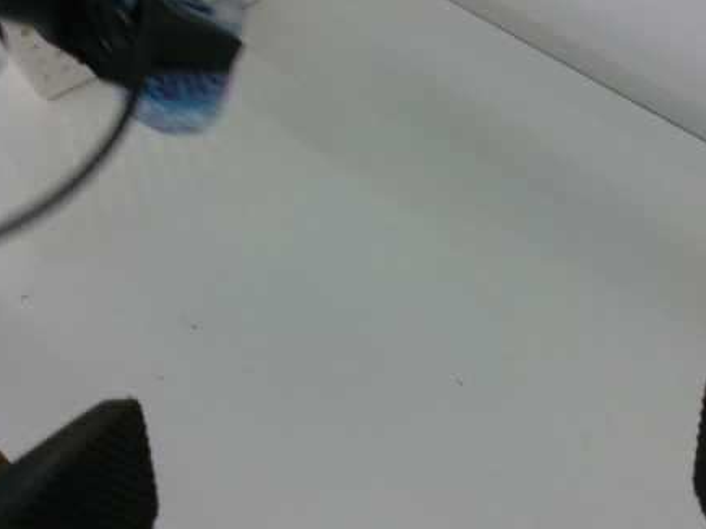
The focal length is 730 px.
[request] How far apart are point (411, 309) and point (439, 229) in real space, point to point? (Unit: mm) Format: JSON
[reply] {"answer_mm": 72}
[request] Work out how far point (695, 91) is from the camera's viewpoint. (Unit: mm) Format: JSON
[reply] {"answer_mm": 638}
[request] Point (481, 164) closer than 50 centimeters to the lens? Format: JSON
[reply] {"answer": false}
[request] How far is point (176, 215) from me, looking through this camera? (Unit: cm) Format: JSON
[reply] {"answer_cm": 58.2}
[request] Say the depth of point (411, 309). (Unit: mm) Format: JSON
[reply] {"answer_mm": 526}
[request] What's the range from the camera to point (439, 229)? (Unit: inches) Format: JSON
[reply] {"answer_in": 22.0}
